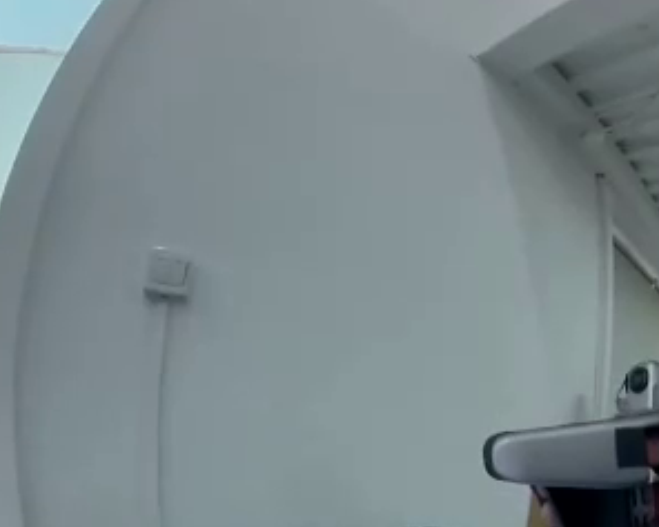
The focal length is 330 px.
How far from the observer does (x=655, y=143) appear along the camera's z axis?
4.781 ft

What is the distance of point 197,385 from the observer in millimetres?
658

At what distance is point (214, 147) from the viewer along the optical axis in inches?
31.41

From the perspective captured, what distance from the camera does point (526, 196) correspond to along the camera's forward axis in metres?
1.267

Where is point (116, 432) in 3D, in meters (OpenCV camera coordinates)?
(-0.432, 0.294, 0.573)

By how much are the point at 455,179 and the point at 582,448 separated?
1.096 metres

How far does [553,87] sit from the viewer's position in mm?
1366

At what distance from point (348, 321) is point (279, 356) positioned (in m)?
0.192

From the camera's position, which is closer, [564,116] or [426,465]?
[426,465]

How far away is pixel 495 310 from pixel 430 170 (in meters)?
0.511

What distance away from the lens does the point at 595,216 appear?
5.130 feet

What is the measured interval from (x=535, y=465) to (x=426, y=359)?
0.814 meters

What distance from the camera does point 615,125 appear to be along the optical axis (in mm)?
1501

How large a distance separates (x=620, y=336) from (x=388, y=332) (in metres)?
2.090

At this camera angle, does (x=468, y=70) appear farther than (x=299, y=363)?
Yes

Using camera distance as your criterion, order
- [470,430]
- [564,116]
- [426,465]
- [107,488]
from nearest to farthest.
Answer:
[107,488] < [426,465] < [470,430] < [564,116]

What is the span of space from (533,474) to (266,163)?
2.727ft

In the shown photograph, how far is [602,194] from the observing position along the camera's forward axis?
161.7cm

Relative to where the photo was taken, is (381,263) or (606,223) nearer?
(381,263)

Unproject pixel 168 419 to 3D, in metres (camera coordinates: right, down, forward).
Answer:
(-0.338, 0.289, 0.618)

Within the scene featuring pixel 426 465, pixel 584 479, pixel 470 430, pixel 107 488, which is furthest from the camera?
pixel 470 430

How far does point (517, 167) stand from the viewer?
1278 mm

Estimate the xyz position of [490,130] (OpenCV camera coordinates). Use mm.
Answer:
(595, -555, 1249)
